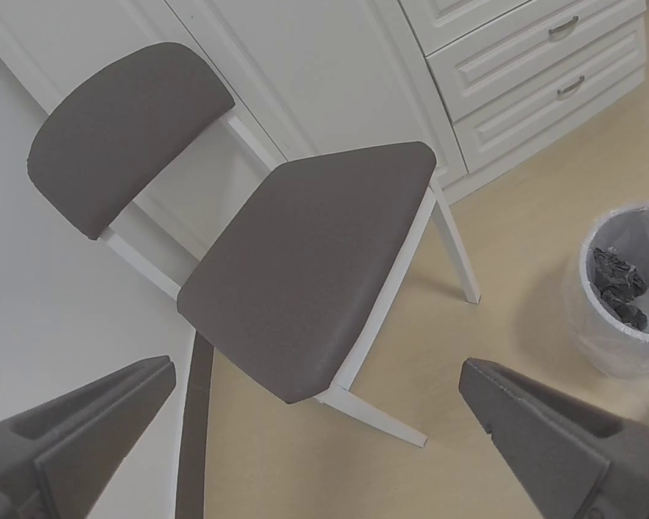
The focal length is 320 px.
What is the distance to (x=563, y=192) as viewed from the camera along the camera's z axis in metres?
0.712

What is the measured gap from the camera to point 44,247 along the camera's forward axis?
0.638 meters

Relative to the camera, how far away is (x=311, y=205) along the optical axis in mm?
481

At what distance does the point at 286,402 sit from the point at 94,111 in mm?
517

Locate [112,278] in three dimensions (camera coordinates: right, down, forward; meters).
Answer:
(-0.615, 0.072, 0.817)

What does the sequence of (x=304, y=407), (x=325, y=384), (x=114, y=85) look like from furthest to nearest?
(x=304, y=407) > (x=114, y=85) > (x=325, y=384)

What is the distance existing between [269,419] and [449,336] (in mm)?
502

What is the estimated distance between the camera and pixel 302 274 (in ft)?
1.298

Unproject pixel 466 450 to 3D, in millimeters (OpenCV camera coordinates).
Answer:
(266, 368, 534)

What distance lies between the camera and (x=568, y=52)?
596 millimetres

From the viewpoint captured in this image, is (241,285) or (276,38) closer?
(241,285)

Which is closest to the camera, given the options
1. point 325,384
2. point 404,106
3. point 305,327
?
point 325,384

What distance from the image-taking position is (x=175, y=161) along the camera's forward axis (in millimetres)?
676

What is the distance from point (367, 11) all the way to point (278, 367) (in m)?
0.659

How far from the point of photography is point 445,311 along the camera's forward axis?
0.733m

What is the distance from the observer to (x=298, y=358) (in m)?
0.321

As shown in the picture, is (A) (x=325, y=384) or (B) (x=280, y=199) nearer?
(A) (x=325, y=384)

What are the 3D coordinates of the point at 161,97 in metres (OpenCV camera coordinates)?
(-0.294, -0.283, 0.474)

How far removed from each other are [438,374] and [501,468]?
23.2 centimetres

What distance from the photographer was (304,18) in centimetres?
51.4

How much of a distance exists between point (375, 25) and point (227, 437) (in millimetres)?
1099

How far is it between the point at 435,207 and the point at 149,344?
0.841 meters

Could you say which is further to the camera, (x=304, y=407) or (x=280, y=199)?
(x=304, y=407)
